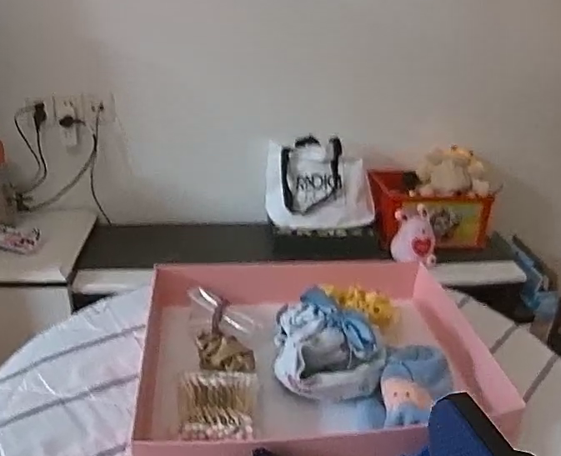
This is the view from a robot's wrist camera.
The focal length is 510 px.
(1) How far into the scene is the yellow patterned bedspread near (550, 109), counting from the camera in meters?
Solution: Not in this picture
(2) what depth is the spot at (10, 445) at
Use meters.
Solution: 0.45 metres
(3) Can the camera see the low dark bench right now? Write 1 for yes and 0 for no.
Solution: 1
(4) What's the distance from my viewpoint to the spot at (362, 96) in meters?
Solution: 1.69 metres
